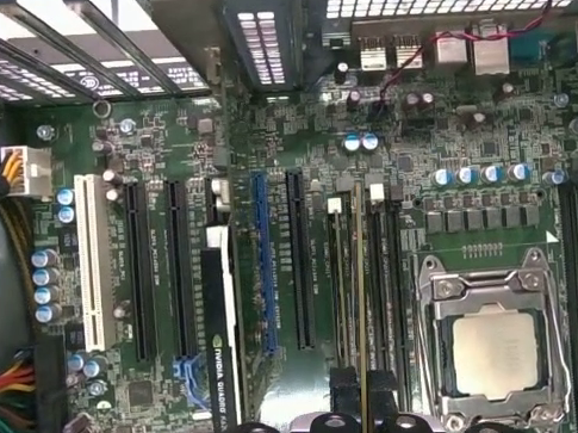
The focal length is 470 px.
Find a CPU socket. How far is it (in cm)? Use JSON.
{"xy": [495, 350], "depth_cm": 24.2}
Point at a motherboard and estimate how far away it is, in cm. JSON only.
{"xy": [308, 129], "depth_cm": 24.7}
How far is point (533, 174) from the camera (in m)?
0.25
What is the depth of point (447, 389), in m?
0.24
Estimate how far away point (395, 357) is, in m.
0.24
